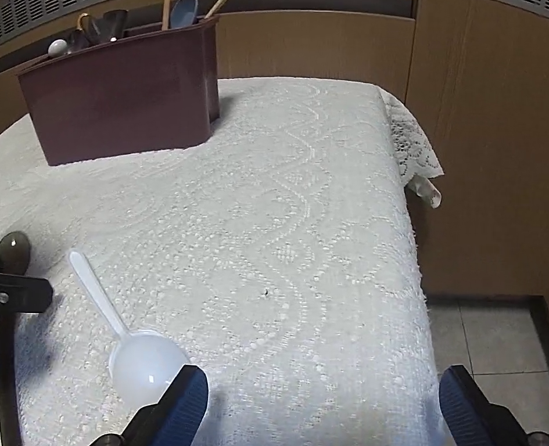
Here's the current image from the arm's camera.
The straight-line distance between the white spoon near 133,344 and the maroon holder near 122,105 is 21.0 cm.
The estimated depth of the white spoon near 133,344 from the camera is 14.4 cm.
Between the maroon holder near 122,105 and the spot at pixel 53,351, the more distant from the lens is the maroon holder near 122,105.
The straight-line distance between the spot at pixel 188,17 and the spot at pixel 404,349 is 31.1 cm.
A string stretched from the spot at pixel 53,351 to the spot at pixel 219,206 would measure 13.3 cm.
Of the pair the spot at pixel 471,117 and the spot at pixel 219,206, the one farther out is the spot at pixel 471,117.
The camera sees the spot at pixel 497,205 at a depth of 51.2 cm.
